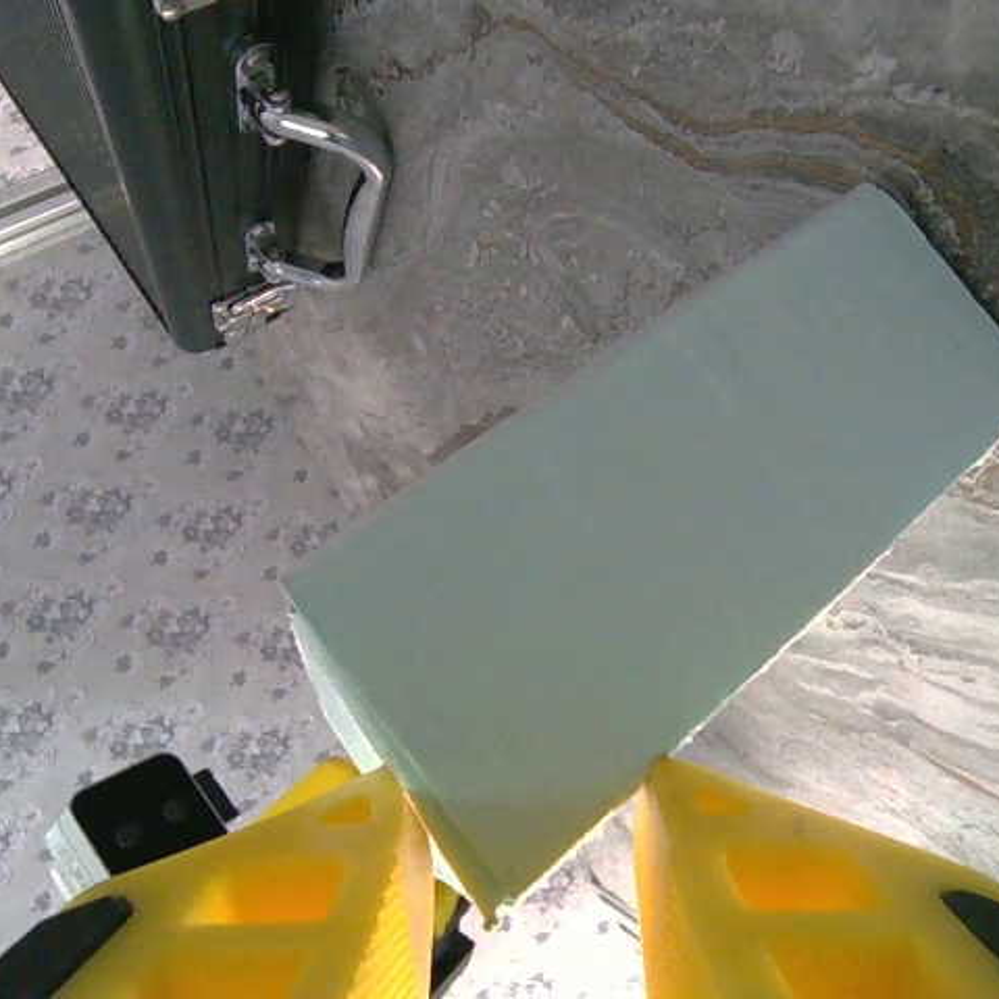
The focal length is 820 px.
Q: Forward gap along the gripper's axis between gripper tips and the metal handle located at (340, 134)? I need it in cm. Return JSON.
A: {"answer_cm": 18.1}
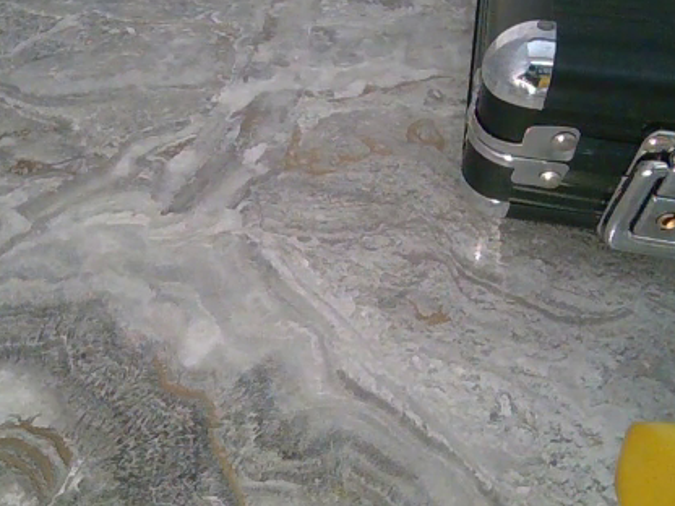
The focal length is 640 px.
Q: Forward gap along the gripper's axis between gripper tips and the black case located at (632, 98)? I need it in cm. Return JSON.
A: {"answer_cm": 7.8}
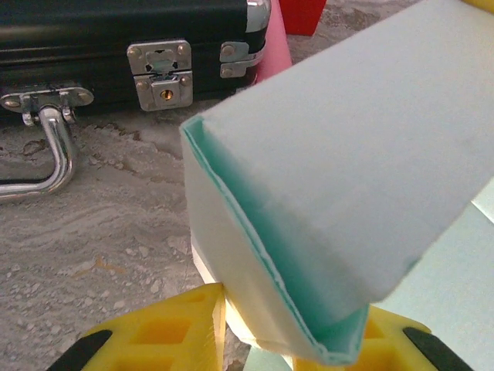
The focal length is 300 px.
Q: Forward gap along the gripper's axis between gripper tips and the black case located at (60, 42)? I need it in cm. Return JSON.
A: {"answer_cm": 5.7}
